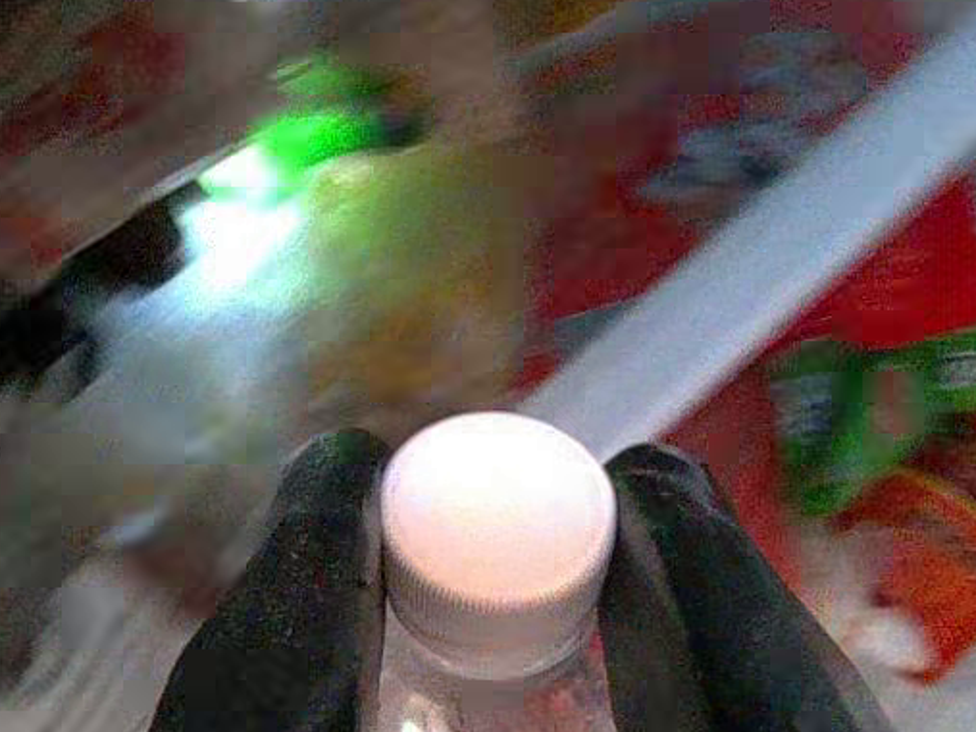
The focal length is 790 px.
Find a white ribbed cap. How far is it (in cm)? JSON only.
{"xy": [497, 505], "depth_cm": 8.6}
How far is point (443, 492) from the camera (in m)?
0.088
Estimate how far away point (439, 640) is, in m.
0.087
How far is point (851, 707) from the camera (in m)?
0.060
